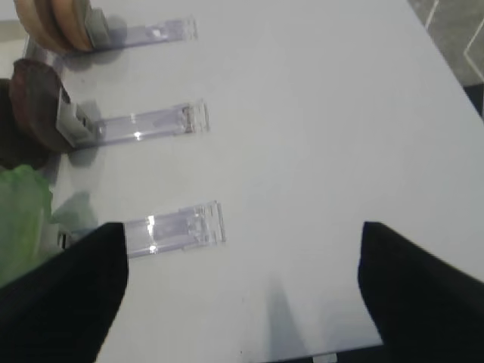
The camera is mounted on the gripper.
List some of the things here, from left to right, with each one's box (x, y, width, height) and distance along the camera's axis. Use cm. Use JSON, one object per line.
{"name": "dark brown round object", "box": [0, 79, 49, 90], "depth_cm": 32.7}
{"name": "green plastic bag", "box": [0, 166, 53, 121], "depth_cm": 28.2}
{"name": "dark brown round object", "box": [10, 59, 63, 94], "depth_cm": 31.9}
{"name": "light brown round object", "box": [14, 0, 59, 54], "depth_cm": 38.0}
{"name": "light brown round object", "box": [51, 0, 42, 51], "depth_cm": 38.9}
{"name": "clear plastic strip", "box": [76, 101, 133, 48], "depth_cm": 39.6}
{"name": "clear plastic strip", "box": [95, 17, 102, 34], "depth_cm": 47.0}
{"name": "clear plastic strip", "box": [125, 201, 100, 57], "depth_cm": 33.0}

